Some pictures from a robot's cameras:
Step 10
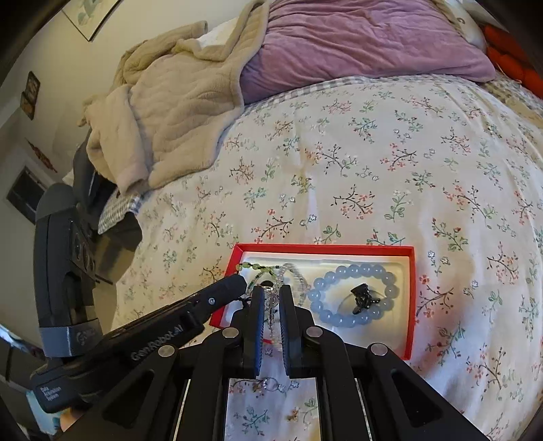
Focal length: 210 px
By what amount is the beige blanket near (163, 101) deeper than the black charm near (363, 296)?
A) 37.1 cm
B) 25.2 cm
A)

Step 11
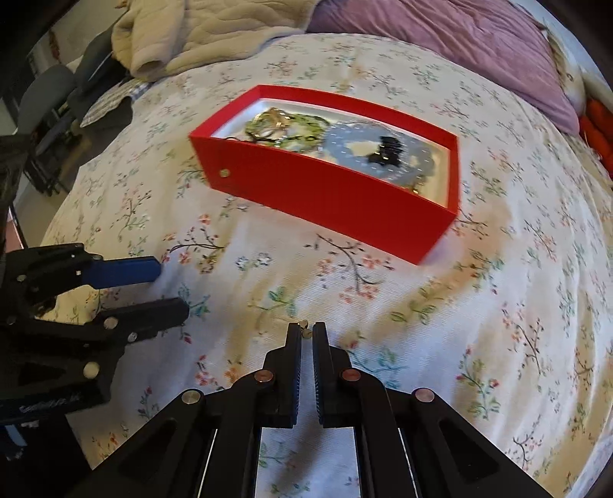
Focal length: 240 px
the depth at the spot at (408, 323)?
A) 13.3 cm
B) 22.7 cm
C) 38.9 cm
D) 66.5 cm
A)

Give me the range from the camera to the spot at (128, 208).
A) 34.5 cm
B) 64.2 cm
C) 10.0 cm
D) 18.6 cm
D)

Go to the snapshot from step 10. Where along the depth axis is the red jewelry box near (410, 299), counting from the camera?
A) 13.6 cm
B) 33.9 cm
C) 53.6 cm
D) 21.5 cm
A)

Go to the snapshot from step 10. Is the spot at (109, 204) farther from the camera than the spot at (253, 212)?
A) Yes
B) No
A)

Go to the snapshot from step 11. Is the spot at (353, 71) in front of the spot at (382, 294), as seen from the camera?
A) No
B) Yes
A)

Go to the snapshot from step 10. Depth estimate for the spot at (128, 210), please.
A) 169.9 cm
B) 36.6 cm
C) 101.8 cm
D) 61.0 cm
D)

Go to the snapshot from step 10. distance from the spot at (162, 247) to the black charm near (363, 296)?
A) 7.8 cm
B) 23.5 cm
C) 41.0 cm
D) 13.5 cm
C)

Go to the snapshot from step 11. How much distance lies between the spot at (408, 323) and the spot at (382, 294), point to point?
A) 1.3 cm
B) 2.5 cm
B)

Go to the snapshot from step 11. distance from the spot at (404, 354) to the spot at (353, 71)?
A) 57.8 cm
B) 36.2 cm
B)

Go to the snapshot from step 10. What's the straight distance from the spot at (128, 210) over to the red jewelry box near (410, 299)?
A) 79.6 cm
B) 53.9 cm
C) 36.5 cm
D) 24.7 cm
A)

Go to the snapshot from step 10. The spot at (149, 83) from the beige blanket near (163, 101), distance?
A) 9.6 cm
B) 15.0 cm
B)

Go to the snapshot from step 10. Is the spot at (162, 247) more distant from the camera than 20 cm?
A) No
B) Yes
B)

